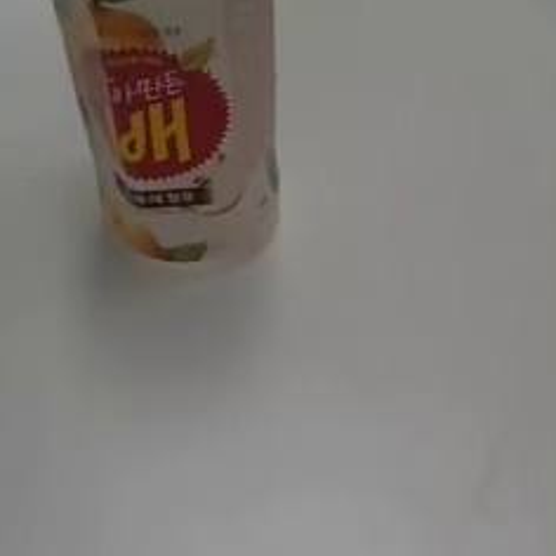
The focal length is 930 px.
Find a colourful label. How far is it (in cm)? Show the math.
Location: (177, 107)
Edges: (81, 110), (271, 95)
Apparent size = √((271 - 81)² + (110 - 95)²) = 191 px
Actual size ≈ 6.0 cm
Distance = focal length × actual size / apparent size = 930 × 6.0 / 191 = 29.2 cm
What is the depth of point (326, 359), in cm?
32.9
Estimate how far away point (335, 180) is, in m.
0.378
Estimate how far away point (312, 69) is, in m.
0.416
